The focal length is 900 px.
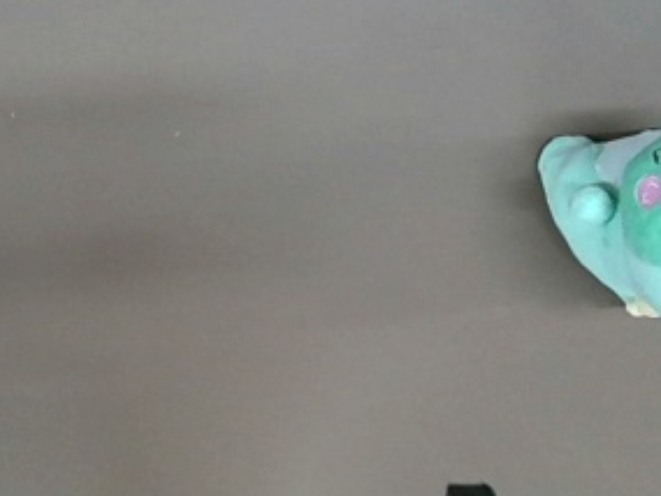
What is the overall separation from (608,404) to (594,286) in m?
0.093

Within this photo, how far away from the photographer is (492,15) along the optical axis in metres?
0.581

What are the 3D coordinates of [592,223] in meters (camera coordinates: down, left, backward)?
(-0.015, -0.151, -0.539)

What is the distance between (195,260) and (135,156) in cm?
8.3

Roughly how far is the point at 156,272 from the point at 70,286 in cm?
6.1

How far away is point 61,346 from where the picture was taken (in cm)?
62.7

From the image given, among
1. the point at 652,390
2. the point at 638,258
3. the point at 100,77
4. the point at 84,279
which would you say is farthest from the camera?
the point at 652,390

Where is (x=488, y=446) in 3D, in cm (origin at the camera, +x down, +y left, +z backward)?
(14.3, -11.3, -68.0)

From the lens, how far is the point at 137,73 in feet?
1.879

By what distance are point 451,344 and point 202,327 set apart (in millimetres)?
175

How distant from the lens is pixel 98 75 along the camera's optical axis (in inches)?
22.48

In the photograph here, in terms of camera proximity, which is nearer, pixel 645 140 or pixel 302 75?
pixel 645 140

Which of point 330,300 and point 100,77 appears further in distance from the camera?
point 330,300

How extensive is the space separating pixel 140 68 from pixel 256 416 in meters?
0.262

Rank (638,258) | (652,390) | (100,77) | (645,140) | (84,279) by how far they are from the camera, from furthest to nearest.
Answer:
1. (652,390)
2. (84,279)
3. (100,77)
4. (645,140)
5. (638,258)

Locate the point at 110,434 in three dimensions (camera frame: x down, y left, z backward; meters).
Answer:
(0.135, 0.161, -0.652)

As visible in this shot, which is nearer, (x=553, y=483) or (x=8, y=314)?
(x=8, y=314)

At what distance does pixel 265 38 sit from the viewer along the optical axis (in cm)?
57.3

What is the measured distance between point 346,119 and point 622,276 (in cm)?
19.6

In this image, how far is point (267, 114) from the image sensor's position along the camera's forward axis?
1.931 feet

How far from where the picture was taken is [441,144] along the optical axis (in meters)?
0.605

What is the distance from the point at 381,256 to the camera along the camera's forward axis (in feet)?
2.055

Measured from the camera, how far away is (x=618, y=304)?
65.3 centimetres
